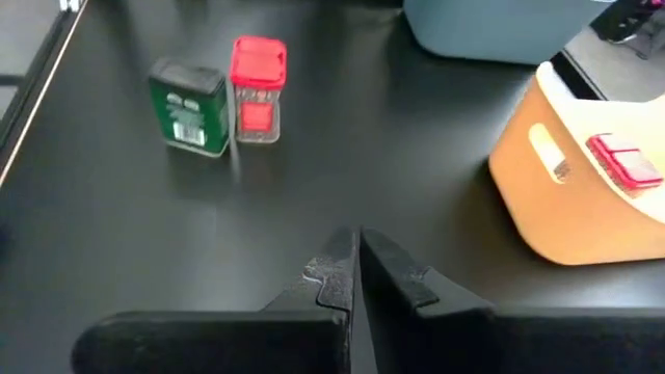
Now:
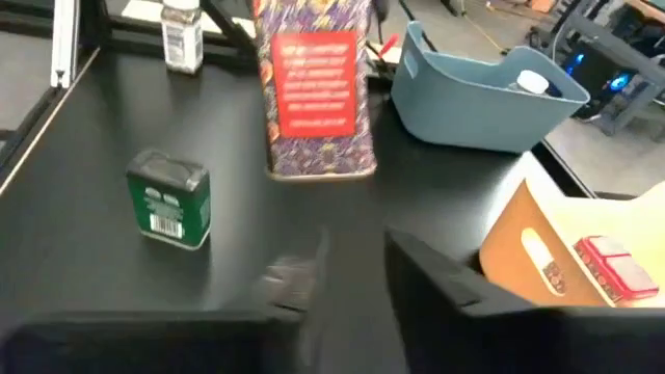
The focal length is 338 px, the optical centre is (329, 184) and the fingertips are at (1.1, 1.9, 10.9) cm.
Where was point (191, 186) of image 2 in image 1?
[209, 88]
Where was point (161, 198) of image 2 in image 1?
[182, 104]
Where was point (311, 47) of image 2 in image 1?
out of view
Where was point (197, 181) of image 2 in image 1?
[215, 84]
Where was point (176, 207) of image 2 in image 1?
[196, 112]
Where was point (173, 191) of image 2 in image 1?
[192, 95]
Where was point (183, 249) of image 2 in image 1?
[206, 157]
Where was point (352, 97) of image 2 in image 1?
out of view
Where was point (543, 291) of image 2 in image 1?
[550, 184]
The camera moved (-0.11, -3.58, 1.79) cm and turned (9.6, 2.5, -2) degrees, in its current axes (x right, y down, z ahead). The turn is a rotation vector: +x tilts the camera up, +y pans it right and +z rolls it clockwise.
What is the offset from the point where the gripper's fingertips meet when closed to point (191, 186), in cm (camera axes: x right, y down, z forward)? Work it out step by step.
Match in image 1: (209, 88)
Lens distortion: small
Without the rotation = (209, 88) rotated by (-9.6, -2.5, 2) degrees = (199, 142)
Parallax in y = 142 - 186 = -44 px
Pixels from centre = 142 - 184 = -42 px
Depth = (focal length * move down - pixels from centre * move ahead) / parallax = (338 * (-3.58) - (-42) * 1.79) / (-44) = (-1210.04 - (-75.18)) / (-44) = -1134.86 / (-44) = 25.8 cm
Right of the camera = (x - centre x) * depth / focal length = (191 - 329) * 25.8 / 338 = -10.5 cm
Down from the camera = (y - centre y) * depth / focal length = (186 - 184) * 25.8 / 338 = 0.2 cm
Offset = (right, down, depth) - fingertips = (-10.5, 0.2, 25.8) - (1.1, 1.9, 10.9) = (-11.6, -1.7, 14.9) cm
If I closed now, would that point be between the fingertips? no
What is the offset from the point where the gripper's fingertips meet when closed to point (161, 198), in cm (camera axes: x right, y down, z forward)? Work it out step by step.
Match in image 1: (182, 104)
Lens distortion: small
Without the rotation = (182, 104) rotated by (-9.6, -2.5, 2) degrees = (170, 156)
Parallax in y = 156 - 198 = -42 px
Pixels from centre = 156 - 184 = -28 px
Depth = (focal length * move down - pixels from centre * move ahead) / parallax = (338 * (-3.58) - (-28) * 1.79) / (-42) = (-1210.04 - (-50.12)) / (-42) = -1159.92 / (-42) = 27.6 cm
Right of the camera ≈ -13.9 cm
Down from the camera ≈ 1.2 cm
Offset = (right, down, depth) - fingertips = (-13.9, 1.2, 27.6) - (1.1, 1.9, 10.9) = (-15.0, -0.7, 16.7) cm
If I closed now, would that point be between the fingertips? no
